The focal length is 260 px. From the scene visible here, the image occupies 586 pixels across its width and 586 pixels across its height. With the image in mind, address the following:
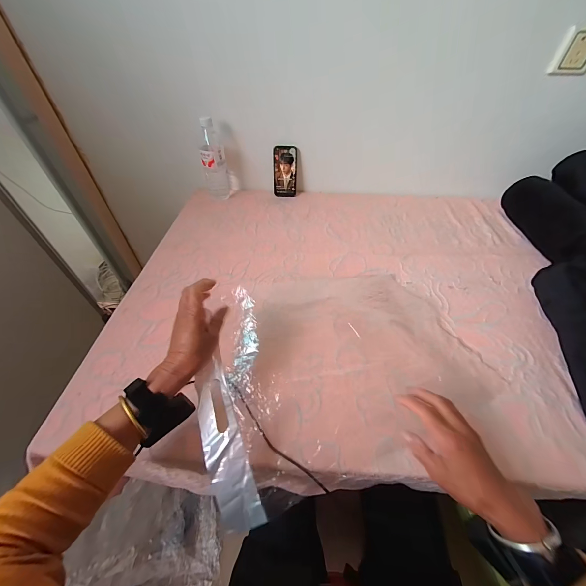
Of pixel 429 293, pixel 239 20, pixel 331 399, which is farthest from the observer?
pixel 239 20

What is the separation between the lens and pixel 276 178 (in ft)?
2.742

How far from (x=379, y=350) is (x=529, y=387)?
245 mm

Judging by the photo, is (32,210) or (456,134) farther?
(32,210)

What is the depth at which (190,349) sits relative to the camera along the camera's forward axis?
0.345 meters

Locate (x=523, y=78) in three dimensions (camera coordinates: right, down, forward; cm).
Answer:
(61.3, -57.1, 70.4)

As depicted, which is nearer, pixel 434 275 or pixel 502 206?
pixel 434 275

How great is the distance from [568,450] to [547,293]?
10.65 inches

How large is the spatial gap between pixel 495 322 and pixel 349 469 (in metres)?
0.410

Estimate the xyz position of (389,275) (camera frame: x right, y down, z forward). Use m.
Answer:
(0.222, -0.041, 0.611)

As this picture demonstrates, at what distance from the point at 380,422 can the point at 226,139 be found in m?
0.855

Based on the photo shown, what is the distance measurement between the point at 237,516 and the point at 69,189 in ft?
4.046

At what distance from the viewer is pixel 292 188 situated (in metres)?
0.852

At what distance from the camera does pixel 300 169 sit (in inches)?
32.84

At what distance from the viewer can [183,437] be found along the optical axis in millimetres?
391

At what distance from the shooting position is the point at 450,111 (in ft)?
2.652

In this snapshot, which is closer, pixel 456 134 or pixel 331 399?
pixel 331 399

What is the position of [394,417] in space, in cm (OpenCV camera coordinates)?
(15.6, 19.3, 40.9)

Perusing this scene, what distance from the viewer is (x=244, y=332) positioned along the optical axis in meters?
0.388

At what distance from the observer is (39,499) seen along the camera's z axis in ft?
0.791

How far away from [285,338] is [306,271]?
192mm

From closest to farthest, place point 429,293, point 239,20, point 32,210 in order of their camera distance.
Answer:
point 429,293, point 239,20, point 32,210

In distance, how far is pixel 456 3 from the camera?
2.300 feet
